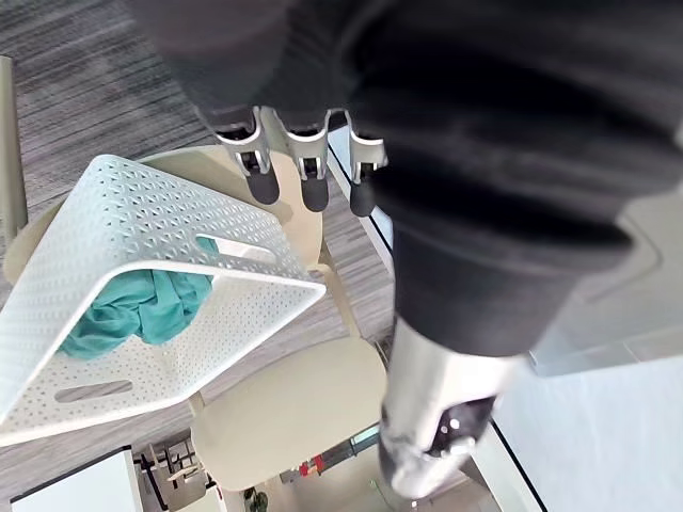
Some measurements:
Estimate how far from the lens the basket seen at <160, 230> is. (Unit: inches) roughly 11.0 in
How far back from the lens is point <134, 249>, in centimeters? roughly 25.4 cm
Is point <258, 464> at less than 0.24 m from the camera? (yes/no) no
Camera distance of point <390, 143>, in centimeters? roughly 6.4 cm
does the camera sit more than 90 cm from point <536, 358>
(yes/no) no
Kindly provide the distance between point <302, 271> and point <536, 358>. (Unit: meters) roughly 0.396 m
